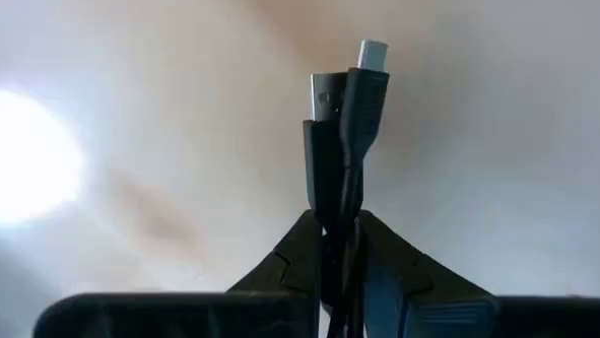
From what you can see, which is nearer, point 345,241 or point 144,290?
point 345,241

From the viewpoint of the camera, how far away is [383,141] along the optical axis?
0.108m

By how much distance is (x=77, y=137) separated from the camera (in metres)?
0.125

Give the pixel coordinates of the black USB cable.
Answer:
(341,142)

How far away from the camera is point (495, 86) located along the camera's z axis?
9.6 cm

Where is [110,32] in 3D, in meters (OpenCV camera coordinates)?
(-0.061, -0.044, 0.108)

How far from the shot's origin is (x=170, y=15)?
0.103m

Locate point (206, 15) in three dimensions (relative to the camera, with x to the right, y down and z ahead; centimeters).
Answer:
(-2.8, -4.7, 10.1)

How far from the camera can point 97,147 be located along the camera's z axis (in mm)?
126

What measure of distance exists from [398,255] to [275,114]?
2.40 inches

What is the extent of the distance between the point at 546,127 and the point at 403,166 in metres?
0.044

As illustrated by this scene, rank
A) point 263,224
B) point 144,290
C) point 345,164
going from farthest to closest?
point 144,290 > point 263,224 > point 345,164

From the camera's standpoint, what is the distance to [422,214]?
116mm

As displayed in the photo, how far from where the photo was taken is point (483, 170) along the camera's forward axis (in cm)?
10.7

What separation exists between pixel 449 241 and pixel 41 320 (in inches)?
4.65

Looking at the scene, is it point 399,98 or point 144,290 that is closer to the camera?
point 399,98

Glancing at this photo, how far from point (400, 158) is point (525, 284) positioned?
0.072 meters

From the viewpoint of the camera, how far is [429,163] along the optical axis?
4.28 inches
